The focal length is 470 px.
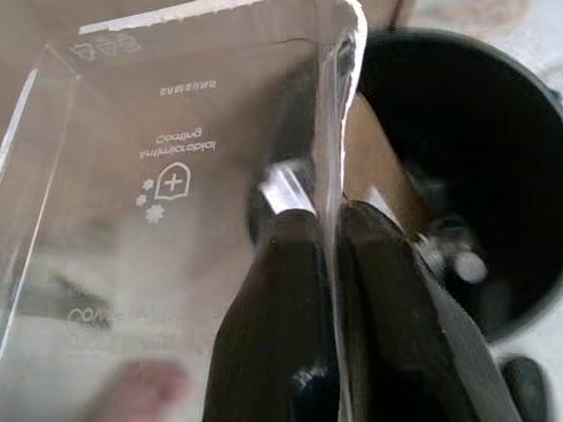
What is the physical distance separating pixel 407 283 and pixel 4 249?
0.367 ft

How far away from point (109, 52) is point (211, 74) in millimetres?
37

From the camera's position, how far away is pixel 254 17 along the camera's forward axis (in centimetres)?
13.2

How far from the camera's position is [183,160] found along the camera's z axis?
0.131m

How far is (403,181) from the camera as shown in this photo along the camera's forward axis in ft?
1.903

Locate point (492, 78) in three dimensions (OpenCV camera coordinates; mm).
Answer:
(207, -130, 446)

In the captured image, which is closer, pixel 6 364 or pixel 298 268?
pixel 298 268

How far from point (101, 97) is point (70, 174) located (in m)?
0.026

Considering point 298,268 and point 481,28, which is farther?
point 481,28

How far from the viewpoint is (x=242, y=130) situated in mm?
130

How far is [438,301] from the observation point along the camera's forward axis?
2.52 inches

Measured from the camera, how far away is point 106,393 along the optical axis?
12.5 cm

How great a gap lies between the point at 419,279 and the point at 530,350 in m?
0.670

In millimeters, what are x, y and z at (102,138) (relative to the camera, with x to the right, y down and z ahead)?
(-53, -22, 140)

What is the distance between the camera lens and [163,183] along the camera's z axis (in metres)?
0.130

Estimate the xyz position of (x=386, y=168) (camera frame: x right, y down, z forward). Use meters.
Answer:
(0.128, -0.052, 0.566)

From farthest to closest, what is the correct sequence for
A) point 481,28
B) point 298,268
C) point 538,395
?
1. point 481,28
2. point 538,395
3. point 298,268

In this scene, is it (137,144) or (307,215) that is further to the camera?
(137,144)

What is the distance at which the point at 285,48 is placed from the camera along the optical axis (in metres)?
0.134

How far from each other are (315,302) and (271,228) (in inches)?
0.77

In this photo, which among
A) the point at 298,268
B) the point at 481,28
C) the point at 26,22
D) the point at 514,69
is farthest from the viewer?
the point at 481,28

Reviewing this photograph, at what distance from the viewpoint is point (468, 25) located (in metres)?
0.756
